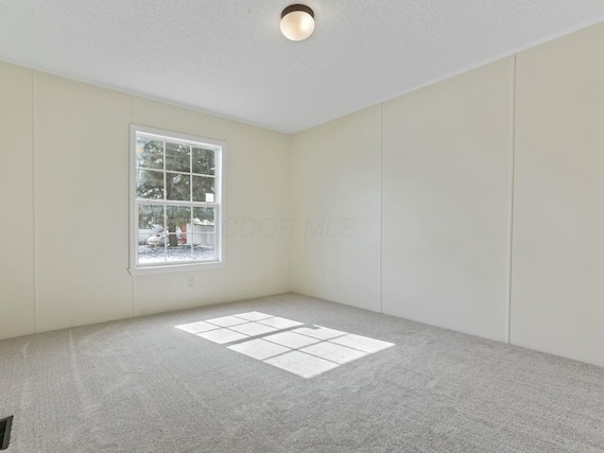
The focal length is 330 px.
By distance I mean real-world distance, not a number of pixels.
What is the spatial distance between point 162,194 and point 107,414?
2695 mm

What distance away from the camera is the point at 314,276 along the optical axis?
4978 mm

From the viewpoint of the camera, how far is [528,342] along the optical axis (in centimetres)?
293

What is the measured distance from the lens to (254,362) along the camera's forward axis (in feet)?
8.48

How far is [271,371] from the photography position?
242 centimetres

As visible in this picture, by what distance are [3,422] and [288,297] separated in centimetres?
351

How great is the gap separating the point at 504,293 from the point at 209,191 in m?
3.60

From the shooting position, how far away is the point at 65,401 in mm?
1929

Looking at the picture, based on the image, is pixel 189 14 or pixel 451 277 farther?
pixel 451 277

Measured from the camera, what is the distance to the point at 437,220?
11.6 ft

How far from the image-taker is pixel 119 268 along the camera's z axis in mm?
3628

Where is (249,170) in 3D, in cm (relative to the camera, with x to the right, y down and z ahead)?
(-78, -84, 484)

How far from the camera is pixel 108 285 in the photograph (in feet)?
11.7

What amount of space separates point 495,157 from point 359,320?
2.15 m

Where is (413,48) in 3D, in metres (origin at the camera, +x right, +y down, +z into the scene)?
(0.95, -1.53, 2.84)

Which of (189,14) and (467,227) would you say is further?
(467,227)

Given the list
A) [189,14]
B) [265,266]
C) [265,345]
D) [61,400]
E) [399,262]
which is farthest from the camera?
[265,266]

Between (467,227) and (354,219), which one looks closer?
(467,227)

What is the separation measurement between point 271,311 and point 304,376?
181 cm

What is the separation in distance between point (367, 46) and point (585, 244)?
2341 mm

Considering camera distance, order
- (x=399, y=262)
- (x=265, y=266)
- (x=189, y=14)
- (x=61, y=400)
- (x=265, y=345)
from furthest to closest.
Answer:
(x=265, y=266), (x=399, y=262), (x=265, y=345), (x=189, y=14), (x=61, y=400)

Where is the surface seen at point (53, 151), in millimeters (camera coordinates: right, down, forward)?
(-2517, -763, 3194)

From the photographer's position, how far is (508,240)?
119 inches
